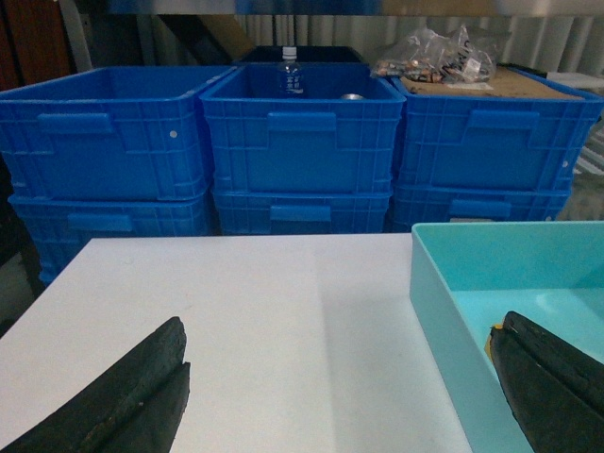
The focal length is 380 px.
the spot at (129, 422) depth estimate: 7.4 cm
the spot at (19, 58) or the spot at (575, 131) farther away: the spot at (19, 58)
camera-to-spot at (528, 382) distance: 9.0 cm
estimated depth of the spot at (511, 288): 49.5 cm
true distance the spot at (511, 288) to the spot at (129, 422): 51.5 cm
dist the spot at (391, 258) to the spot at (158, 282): 33.3 cm
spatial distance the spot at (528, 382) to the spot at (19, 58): 107.5 cm
